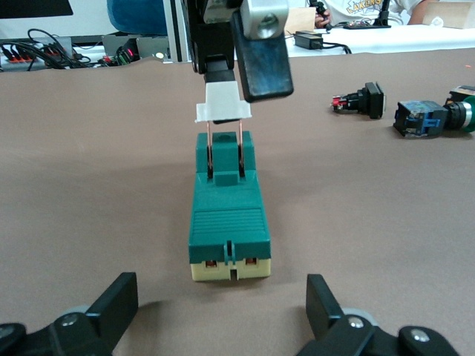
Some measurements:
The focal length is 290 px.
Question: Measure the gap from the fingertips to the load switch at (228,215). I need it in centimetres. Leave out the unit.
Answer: 4.3

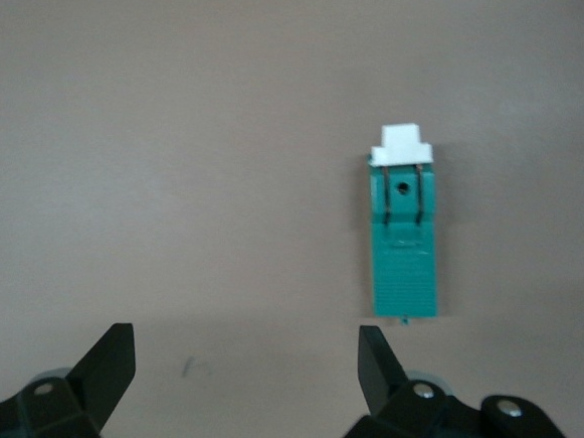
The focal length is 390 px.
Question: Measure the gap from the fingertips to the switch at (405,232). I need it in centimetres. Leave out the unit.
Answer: 16.1

